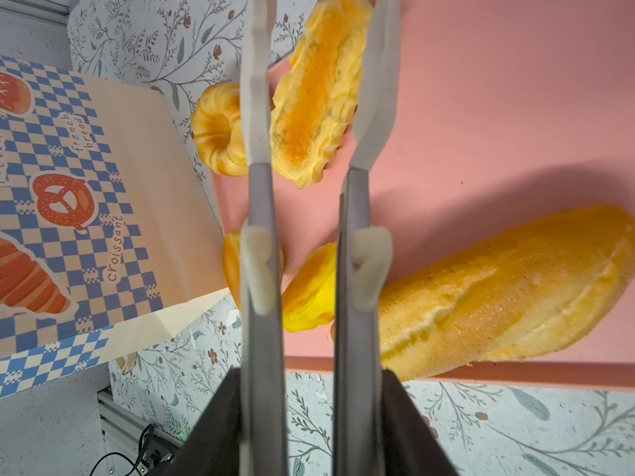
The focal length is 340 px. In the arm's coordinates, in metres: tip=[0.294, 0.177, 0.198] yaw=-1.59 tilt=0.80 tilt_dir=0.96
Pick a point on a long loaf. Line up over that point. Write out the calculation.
Long loaf: at (506, 282)
Where the gripper would land: (457, 278)
Gap right in the picture ≈ 0.025 m
Gap up in the picture ≈ 0.003 m
Picture right, in the arm's axes = (cos(yaw), sin(yaw)) = (cos(-1.59), sin(-1.59)) = (-0.019, -1.000)
Picture up, in the arm's axes = (-sin(yaw), cos(yaw)) = (1.000, -0.019)
Move = gap right × picture right + gap up × picture up = 0.025 × (-0.019, -1.000) + 0.003 × (1.000, -0.019) = (0.003, -0.025) m
Target = tip + move = (0.294, 0.177) + (0.003, -0.025) = (0.297, 0.152) m
Length of the move = √(0.003² + (-0.025)²) = 0.025 m
Lined up to begin with (within 0.02 m)? 0.025 ≥ 0.02, so no
